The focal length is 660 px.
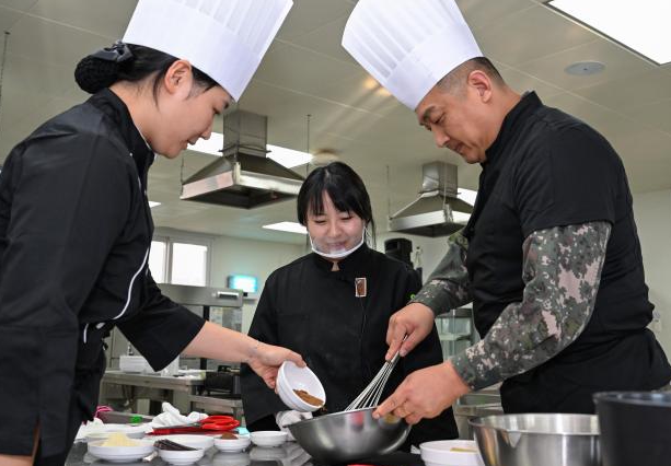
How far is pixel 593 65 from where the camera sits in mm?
4237

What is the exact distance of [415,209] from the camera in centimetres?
632

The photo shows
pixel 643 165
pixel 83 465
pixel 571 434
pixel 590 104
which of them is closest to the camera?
pixel 571 434

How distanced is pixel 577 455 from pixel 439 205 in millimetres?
5358

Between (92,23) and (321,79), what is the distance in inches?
60.4

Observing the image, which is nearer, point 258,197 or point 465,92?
point 465,92

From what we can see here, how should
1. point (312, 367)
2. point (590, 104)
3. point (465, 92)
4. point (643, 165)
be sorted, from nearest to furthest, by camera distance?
point (465, 92)
point (312, 367)
point (590, 104)
point (643, 165)

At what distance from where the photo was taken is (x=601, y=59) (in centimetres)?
416

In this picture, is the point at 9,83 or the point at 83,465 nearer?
the point at 83,465

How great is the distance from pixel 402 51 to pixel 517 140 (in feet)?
1.39

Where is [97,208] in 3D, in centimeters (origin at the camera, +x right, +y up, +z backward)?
(-34, 3, -93)

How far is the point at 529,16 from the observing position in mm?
3641

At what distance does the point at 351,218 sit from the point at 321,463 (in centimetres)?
100

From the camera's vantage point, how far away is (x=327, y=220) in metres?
2.20

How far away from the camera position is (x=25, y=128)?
18.9ft

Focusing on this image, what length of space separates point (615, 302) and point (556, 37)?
2992 millimetres

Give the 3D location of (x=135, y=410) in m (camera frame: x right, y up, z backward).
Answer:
(-1.82, -1.61, -5.99)

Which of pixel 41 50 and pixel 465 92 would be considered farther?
pixel 41 50

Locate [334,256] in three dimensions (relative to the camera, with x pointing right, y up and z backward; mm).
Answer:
(-4, -79, -2219)

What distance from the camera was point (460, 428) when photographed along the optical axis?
4.21 m

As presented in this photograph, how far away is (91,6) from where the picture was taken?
3.58 meters

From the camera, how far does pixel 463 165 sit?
687cm

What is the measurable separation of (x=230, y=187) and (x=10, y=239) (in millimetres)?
4056
